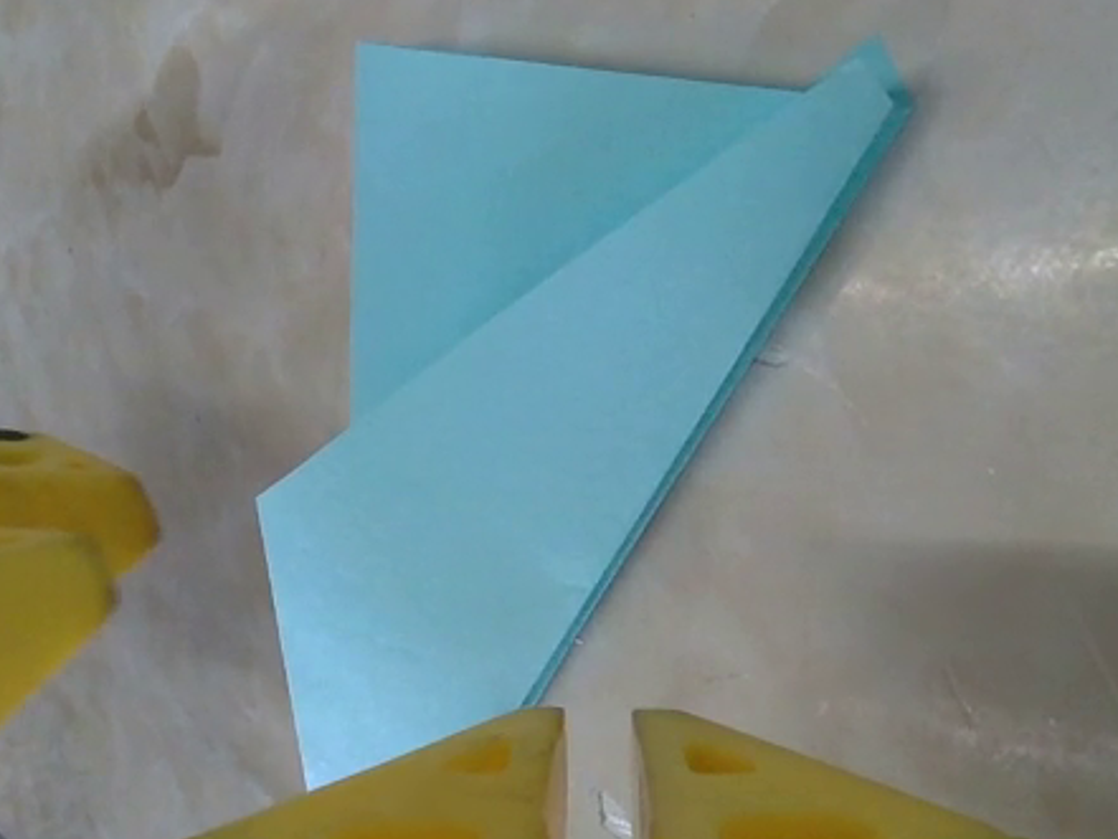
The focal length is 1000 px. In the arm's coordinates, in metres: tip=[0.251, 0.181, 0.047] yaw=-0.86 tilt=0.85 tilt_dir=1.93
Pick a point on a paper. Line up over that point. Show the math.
Paper: at (619, 231)
Spot straight below the gripper: (830, 635)
Gap right in the picture ≈ -0.033 m
Gap up in the picture ≈ 0.047 m
Picture right, in the arm's axes = (cos(yaw), sin(yaw)) = (cos(-0.86), sin(-0.86)) = (0.652, -0.758)
Picture up, in the arm's axes = (-sin(yaw), cos(yaw)) = (0.758, 0.652)
Move = gap right × picture right + gap up × picture up = -0.033 × (0.652, -0.758) + 0.047 × (0.758, 0.652) = (0.014, 0.056) m
New position = tip + move = (0.251, 0.181) + (0.014, 0.056) = (0.265, 0.237) m
Distance to move = √(0.014² + 0.056²) = 0.058 m
Lined up before moving (within 0.02 m)? 0.058 ≥ 0.02, so no
